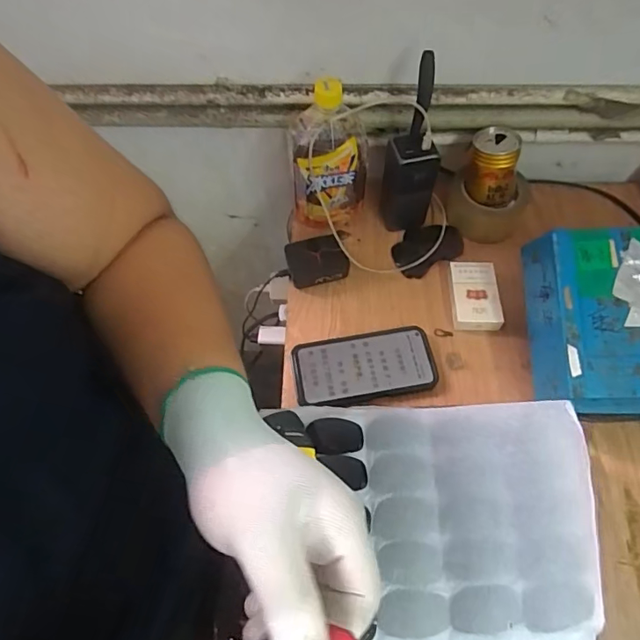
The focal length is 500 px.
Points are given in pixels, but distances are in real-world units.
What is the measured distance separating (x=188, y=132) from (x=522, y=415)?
0.56 m

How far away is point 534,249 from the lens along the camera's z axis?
539 mm

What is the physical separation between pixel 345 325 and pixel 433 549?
29.2 centimetres

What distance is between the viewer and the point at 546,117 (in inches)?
24.84

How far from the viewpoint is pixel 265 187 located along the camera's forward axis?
778 mm

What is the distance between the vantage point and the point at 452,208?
69.2 centimetres

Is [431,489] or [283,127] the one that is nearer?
[431,489]

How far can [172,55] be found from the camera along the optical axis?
582 mm

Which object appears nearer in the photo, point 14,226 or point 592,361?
point 14,226

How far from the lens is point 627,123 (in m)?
0.63

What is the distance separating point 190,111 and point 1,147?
0.41 meters

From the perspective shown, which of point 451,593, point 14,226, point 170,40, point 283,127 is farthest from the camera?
point 283,127

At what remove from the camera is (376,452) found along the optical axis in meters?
0.44

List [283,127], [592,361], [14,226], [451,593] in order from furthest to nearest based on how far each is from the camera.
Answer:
1. [283,127]
2. [592,361]
3. [451,593]
4. [14,226]

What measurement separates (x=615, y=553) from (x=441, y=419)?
0.799ft

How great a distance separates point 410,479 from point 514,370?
23.3 cm

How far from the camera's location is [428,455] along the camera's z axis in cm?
43.2

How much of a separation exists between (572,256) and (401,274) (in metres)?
0.21

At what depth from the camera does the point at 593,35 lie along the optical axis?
57.7 cm

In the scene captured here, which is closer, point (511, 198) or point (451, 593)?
point (451, 593)

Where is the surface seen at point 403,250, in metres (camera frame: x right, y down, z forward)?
(0.114, -0.094, 0.674)

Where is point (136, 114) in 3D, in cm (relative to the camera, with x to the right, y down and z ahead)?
(-23.1, -25.9, 62.8)

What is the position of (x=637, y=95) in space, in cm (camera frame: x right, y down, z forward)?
(39.7, -28.0, 60.8)
